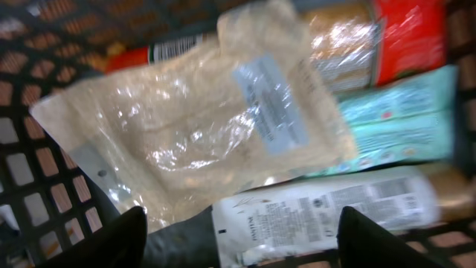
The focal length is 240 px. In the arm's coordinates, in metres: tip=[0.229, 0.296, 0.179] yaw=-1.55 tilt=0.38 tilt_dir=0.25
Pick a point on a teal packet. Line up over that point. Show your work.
Teal packet: at (399, 117)
Spot straight below the gripper: (248, 166)
Offset right in the picture ≈ 0.120 m
Offset up in the picture ≈ 0.041 m
Picture right, in the arm's axes = (cos(yaw), sin(yaw)) = (cos(-1.55), sin(-1.55)) = (0.021, -1.000)
Picture up, in the arm's axes = (-sin(yaw), cos(yaw)) = (1.000, 0.021)
Move = offset right × picture right + offset up × picture up = 0.120 × (0.021, -1.000) + 0.041 × (1.000, 0.021) = (0.044, -0.119) m
New position = tip + move = (0.229, 0.296) + (0.044, -0.119) = (0.273, 0.177) m
Distance to move = √(0.044² + (-0.119)²) = 0.127 m
Lined up before the move (within 0.02 m)? 0.127 ≥ 0.02, so no
